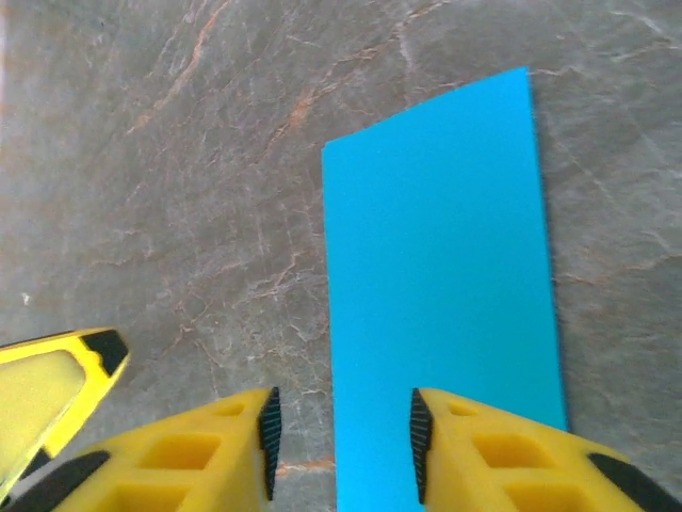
1. Please tell me the depth of the paper at pixel (437, 277) as seen from the camera. I need it in inches. A rough figure will do. Reply in plain English.
The paper at pixel (437, 277) sits 6in from the camera.
2. Please report the distance between the lens and pixel (234, 314). I need it in inches. A rough figure will do. Reply in plain English.
The z-distance from the camera to pixel (234, 314) is 9in.
3. At what distance from the camera does pixel (597, 86) appear (inches)? A rough figure will do. Reply in plain English.
The distance from the camera to pixel (597, 86) is 5in.
4. What's the distance to pixel (187, 429) from the camera position (inches)? A rough figure will do. Reply in plain English.
In camera coordinates, pixel (187, 429) has a depth of 3in.
5. Please report the distance between the lens and pixel (598, 147). I need it in inches. A rough figure will do. Reply in plain English.
The camera is separated from pixel (598, 147) by 5in.
6. Pixel (303, 182) or pixel (590, 235), which one's closer? Reply in plain English.
Measured from the camera, the closer of pixel (590, 235) and pixel (303, 182) is pixel (590, 235).
7. please estimate depth for pixel (440, 419)
I need it in inches. A rough figure will do. Reply in plain English.
Pixel (440, 419) has a depth from the camera of 3in.
